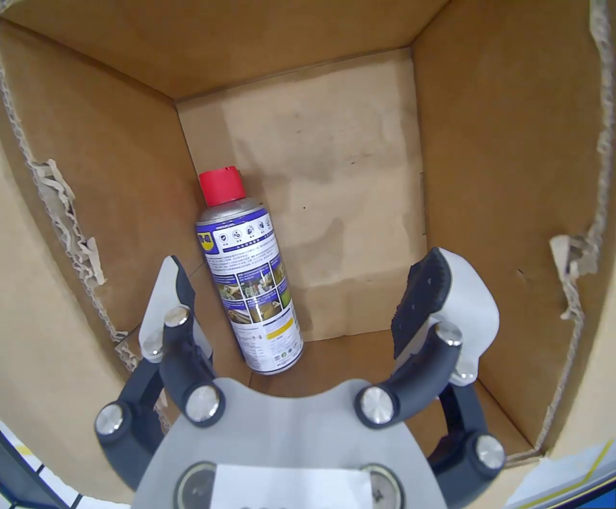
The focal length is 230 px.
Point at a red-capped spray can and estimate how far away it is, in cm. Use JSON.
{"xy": [250, 279], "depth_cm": 19.1}
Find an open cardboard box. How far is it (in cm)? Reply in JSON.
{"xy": [505, 144], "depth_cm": 12.4}
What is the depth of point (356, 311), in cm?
27.3
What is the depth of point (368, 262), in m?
0.256
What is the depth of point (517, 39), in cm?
9.6
